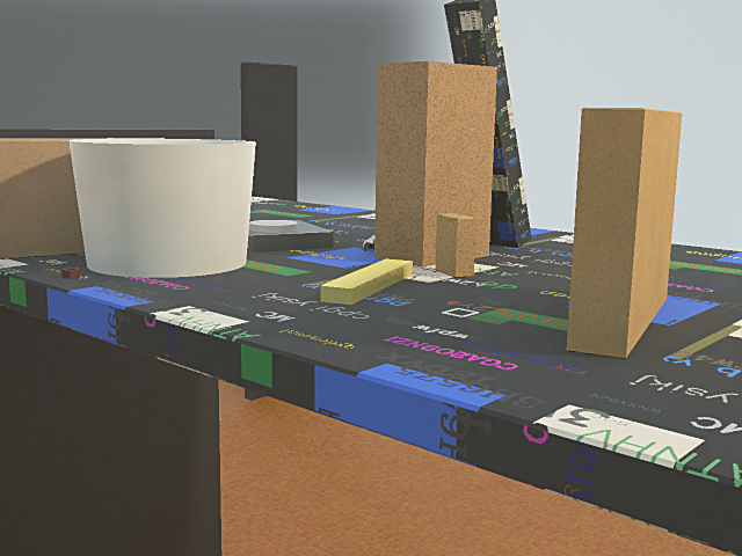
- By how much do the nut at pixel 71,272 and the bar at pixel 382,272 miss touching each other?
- About 8 in
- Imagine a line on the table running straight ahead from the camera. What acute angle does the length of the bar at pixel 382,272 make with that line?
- About 22 degrees
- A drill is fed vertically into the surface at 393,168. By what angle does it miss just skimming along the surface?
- About 0 degrees
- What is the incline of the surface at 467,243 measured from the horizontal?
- About 90 degrees
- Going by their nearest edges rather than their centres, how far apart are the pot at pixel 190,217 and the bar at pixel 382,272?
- About 5 in
